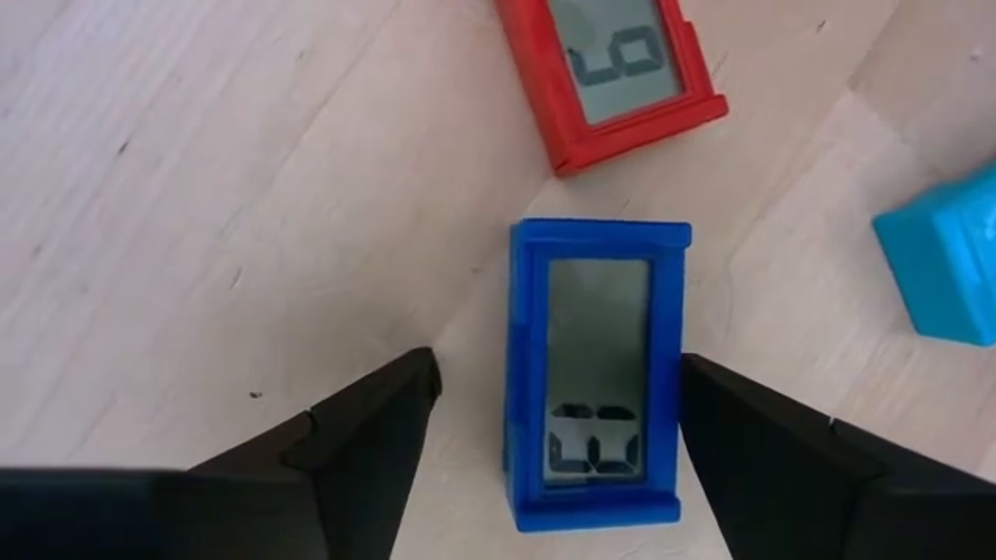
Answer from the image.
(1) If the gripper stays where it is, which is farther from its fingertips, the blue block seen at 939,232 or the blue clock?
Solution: the blue block
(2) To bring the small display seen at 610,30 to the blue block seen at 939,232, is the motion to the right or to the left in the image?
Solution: right
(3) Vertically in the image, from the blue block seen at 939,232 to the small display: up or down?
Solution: up
